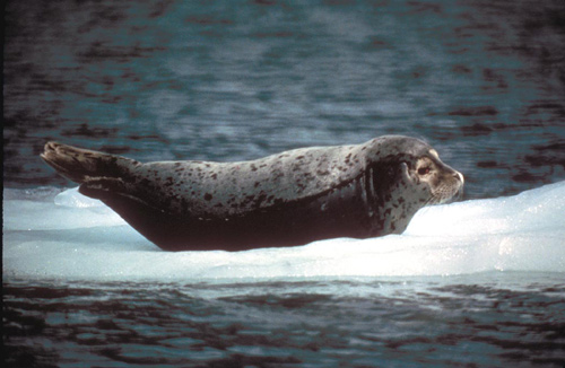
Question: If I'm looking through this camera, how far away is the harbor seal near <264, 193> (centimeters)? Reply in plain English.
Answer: The camera is separated from the harbor seal near <264, 193> by 389.7 centimeters.

